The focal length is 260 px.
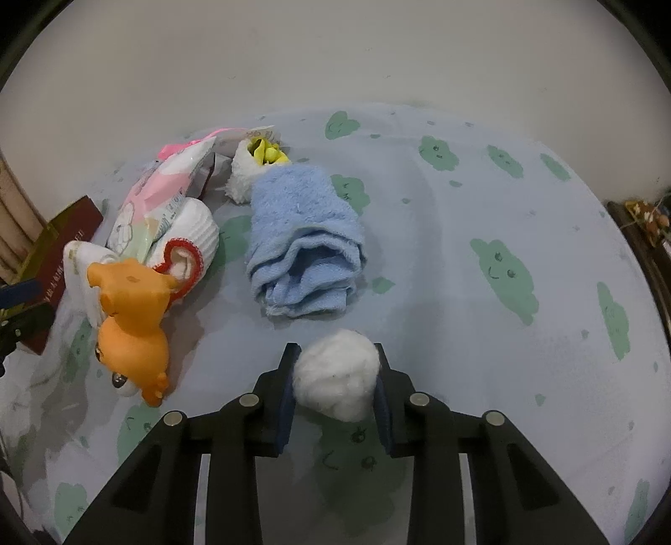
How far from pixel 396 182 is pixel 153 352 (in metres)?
0.218

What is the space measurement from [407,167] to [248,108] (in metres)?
0.279

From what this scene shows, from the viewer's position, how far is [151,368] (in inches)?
4.12

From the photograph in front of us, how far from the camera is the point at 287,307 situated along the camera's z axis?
13.2 centimetres

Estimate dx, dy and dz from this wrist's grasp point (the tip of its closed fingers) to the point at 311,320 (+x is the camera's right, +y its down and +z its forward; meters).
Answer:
(-0.014, -0.016, 0.013)

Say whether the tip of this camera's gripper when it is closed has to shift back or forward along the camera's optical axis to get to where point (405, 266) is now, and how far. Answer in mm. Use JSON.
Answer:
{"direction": "forward", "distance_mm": 28}

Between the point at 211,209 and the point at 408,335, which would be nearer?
the point at 408,335

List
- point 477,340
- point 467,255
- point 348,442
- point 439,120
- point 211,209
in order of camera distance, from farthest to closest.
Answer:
point 439,120 → point 211,209 → point 467,255 → point 477,340 → point 348,442

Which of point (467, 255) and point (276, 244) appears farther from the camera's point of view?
point (467, 255)

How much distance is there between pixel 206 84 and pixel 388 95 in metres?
0.282

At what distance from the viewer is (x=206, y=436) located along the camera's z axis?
0.208 ft

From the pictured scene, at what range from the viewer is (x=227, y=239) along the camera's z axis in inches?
7.36

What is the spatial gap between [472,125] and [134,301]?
1.359ft

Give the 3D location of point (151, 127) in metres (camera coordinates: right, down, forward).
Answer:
(-0.336, -0.286, 0.317)

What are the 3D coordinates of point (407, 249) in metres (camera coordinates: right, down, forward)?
(0.048, -0.023, 0.165)

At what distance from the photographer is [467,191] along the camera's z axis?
0.197 m

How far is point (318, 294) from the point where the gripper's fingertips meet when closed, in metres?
0.033

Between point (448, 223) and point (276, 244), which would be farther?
point (448, 223)

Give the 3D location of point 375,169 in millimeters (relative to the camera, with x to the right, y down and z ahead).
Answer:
(38, -106, 222)

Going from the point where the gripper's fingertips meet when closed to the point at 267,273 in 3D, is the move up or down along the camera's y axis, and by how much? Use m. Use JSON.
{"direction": "up", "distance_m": 0.041}

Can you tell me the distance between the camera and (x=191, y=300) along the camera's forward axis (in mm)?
157

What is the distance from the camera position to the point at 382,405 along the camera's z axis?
0.267ft

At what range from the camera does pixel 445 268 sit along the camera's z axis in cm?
15.3

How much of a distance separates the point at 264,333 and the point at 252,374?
2.5cm

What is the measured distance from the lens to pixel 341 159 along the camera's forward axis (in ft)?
0.775

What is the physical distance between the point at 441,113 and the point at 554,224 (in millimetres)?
234

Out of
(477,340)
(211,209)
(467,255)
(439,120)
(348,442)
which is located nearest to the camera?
(348,442)
